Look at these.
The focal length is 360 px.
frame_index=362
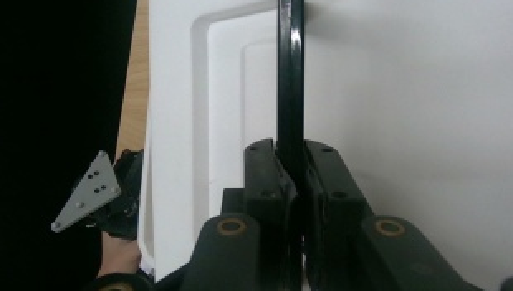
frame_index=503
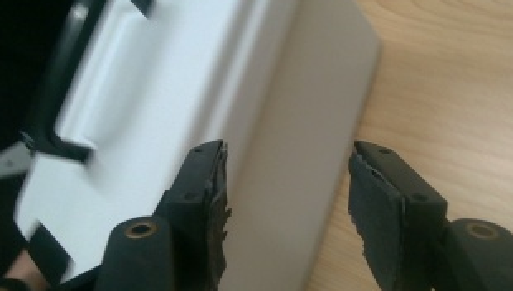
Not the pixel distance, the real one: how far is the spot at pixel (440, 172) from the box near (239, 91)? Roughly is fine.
Roughly 138mm.
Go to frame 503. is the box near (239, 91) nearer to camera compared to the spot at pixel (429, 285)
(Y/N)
N.
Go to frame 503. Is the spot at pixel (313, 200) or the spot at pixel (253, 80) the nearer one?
The spot at pixel (253, 80).
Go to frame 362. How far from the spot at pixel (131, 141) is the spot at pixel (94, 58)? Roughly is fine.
Roughly 585mm.
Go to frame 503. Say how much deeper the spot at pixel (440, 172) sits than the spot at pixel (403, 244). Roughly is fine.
Roughly 146mm.
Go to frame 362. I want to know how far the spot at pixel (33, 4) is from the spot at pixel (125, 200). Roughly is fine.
Roughly 780mm.
